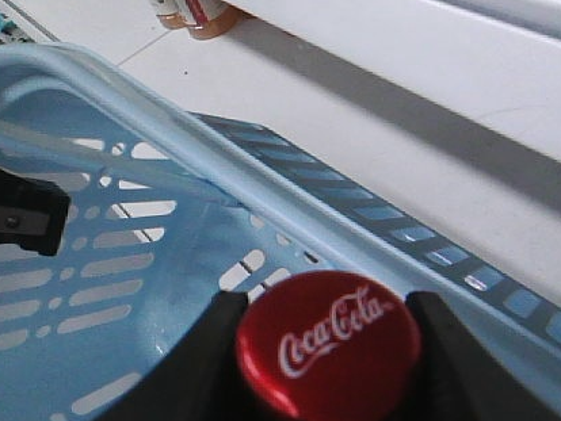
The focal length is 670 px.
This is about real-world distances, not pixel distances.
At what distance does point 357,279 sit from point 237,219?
321mm

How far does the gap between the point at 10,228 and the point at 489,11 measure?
0.177 meters

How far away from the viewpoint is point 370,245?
0.177 m

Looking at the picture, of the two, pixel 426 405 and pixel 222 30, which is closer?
pixel 426 405

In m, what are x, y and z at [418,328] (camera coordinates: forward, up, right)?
(0.098, -0.018, 0.021)

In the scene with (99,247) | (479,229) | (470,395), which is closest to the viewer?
(470,395)

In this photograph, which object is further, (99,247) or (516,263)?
(516,263)

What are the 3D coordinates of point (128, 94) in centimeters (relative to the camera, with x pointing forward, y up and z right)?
(21.3, 3.7, -4.8)

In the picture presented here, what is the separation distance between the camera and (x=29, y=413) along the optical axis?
1.103 ft

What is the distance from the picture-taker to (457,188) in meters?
0.537

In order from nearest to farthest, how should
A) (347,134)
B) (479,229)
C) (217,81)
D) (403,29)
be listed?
(403,29) → (479,229) → (347,134) → (217,81)

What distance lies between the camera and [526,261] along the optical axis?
1.528 ft

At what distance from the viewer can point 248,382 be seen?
0.291 feet

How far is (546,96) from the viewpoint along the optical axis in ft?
0.572

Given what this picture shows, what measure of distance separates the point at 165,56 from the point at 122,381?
54.5 cm

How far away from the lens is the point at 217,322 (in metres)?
0.106

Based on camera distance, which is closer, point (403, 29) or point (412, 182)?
point (403, 29)

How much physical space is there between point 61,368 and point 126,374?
3.8cm

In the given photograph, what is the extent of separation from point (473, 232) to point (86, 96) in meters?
0.356

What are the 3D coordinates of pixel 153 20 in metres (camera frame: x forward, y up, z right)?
(0.887, 0.252, -0.167)

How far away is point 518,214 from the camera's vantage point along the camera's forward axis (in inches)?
19.57

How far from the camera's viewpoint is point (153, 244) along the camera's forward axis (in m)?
0.398

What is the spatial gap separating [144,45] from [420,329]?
815 millimetres
